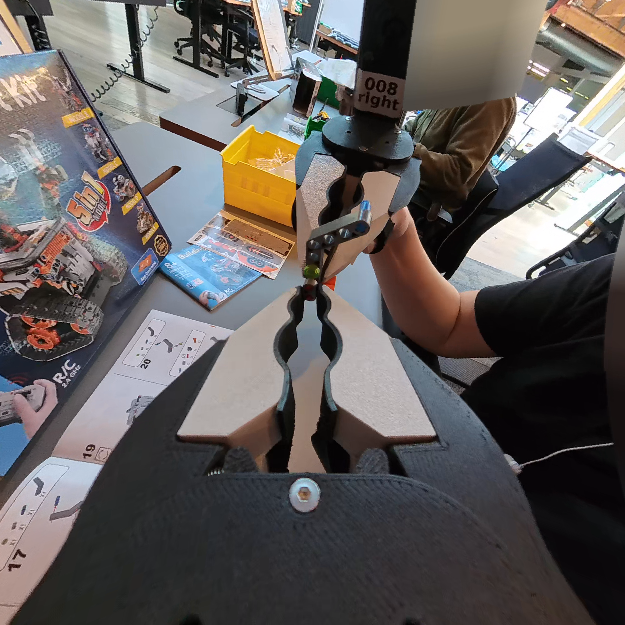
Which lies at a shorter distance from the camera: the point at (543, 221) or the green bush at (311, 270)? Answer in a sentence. Between the point at (543, 221) and the green bush at (311, 270), the one that comes first in depth is the green bush at (311, 270).
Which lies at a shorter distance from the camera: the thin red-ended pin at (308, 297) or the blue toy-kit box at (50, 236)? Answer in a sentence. Between the thin red-ended pin at (308, 297) and the blue toy-kit box at (50, 236), the one that comes first in depth is the thin red-ended pin.
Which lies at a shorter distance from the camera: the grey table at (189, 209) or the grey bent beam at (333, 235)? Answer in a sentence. Between the grey table at (189, 209) and the grey bent beam at (333, 235), the one that comes first in depth is the grey bent beam.
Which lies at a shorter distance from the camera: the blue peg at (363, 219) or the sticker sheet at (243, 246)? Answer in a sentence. Between the blue peg at (363, 219) and the sticker sheet at (243, 246), the one that comes first in depth is the blue peg.
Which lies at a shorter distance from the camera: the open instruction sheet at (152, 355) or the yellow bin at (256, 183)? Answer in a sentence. Between the open instruction sheet at (152, 355) and the yellow bin at (256, 183), the one that comes first in depth is the open instruction sheet.
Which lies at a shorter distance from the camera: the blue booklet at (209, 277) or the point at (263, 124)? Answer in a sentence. Between the blue booklet at (209, 277) and the point at (263, 124), the one that comes first in depth is the blue booklet at (209, 277).
